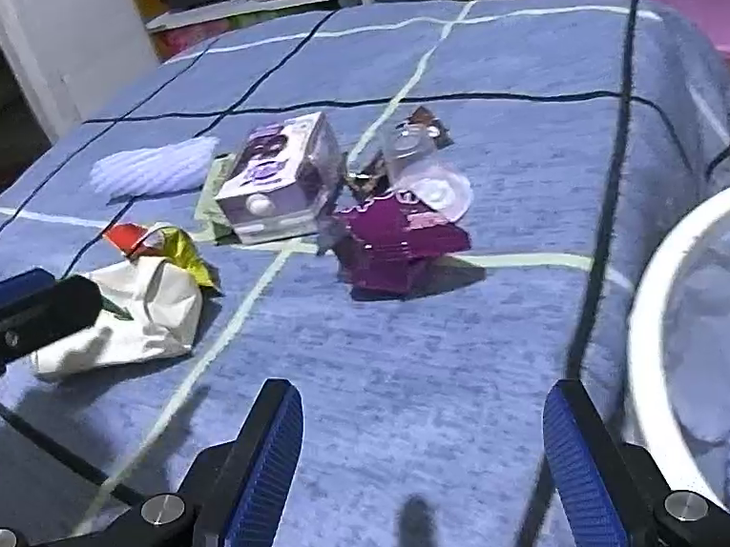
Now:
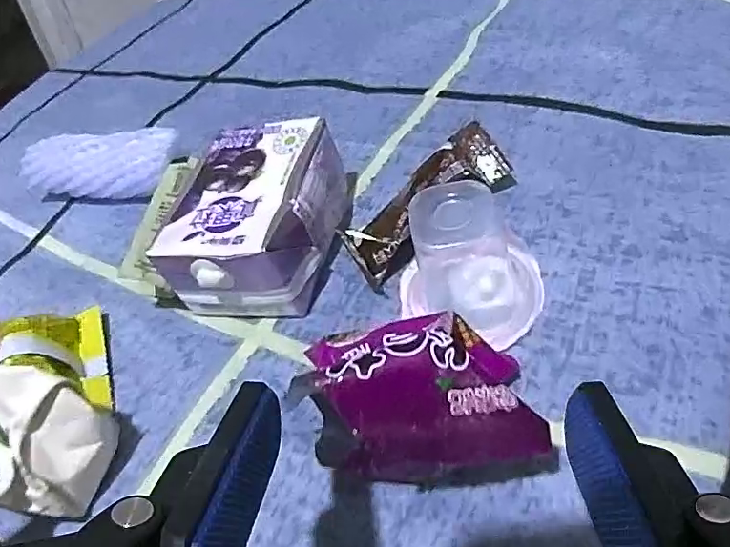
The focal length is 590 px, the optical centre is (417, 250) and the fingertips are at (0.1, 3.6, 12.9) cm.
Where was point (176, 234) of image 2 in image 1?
[234, 184]
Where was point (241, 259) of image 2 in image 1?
[282, 189]
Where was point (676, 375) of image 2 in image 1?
[553, 221]
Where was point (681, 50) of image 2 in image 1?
[573, 49]
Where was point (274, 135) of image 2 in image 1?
[292, 125]
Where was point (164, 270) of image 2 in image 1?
[227, 209]
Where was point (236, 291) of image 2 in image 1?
[276, 216]
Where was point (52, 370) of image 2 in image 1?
[155, 255]
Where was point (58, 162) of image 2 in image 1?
[122, 169]
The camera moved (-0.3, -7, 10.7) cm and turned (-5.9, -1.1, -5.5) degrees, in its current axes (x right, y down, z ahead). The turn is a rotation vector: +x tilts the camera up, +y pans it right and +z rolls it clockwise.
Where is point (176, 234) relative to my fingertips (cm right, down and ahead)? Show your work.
Same point in image 1: (234, 184)
Lens distortion: small
Without the rotation = (234, 184) rotated by (5.9, 1.1, 5.5) degrees = (253, 105)
Parallax in y = 105 - 234 = -129 px
Pixels from centre = 105 - 250 = -145 px
Depth = (focal length × move down - pixels from centre × move ahead) / parallax = (590 × (-7) - (-145) × 10.7) / (-129) = (-4130 - (-1551.5)) / (-129) = -2578.5 / (-129) = 20.0 cm
Right of the camera ≈ -8.7 cm
Down from the camera ≈ -0.6 cm
Offset = (right, down, depth) - fingertips = (-8.7, -0.6, 20.0) - (0.1, 3.6, 12.9) = (-8.8, -4.2, 7.1) cm
Between the fingers? no
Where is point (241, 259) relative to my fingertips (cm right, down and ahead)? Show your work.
Same point in image 1: (282, 189)
Lens distortion: small
Without the rotation = (282, 189) rotated by (5.9, 1.1, 5.5) degrees = (301, 115)
Parallax in y = 115 - 259 = -144 px
Pixels from centre = 115 - 250 = -135 px
Depth = (focal length × move down - pixels from centre × move ahead) / parallax = (590 × (-7) - (-135) × 10.7) / (-144) = (-4130 - (-1444.5)) / (-144) = -2685.5 / (-144) = 18.6 cm
Right of the camera = (x - centre x) × depth / focal length = (241 - 417) × 18.6 / 590 = -5.5 cm
Down from the camera = (y - centre y) × depth / focal length = (259 - 250) × 18.6 / 590 = 0.3 cm
Offset = (right, down, depth) - fingertips = (-5.5, 0.3, 18.6) - (0.1, 3.6, 12.9) = (-5.6, -3.3, 5.7) cm
Between the fingers? no
